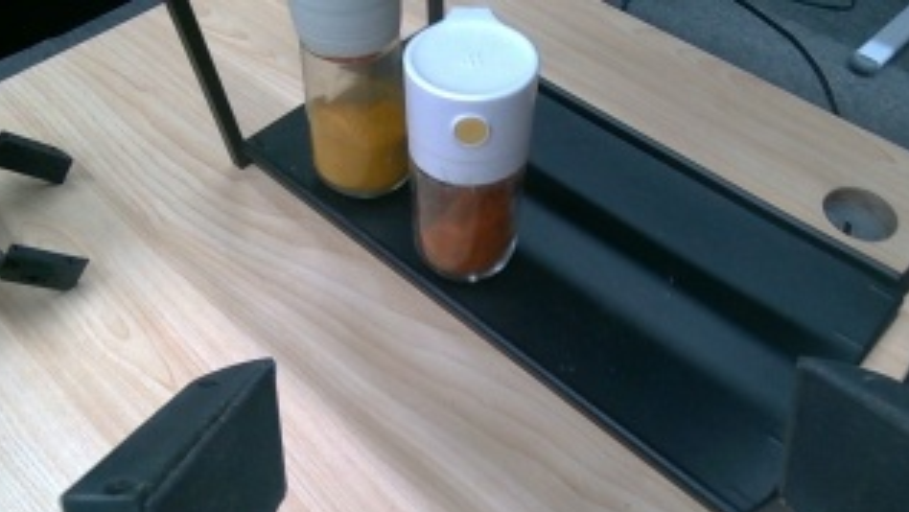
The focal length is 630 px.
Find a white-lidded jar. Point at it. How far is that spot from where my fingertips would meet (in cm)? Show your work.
Where the fingertips would meet: at (520, 381), depth ≈ 11.2 cm
White-lidded jar: at (470, 58), depth ≈ 27.2 cm
Forward = object depth - fingertip depth = 27.2 - 11.2 = 16.0 cm
Right of the fingertips ≈ -0.9 cm
Down from the fingertips ≈ -13.1 cm
Straight-line distance = √(forward² + right² + down²) = √(16.0² + (-0.9)² + (-13.1)²) = 20.7 cm
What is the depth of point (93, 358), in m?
0.353
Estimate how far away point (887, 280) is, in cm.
37.4
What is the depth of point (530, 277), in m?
0.373
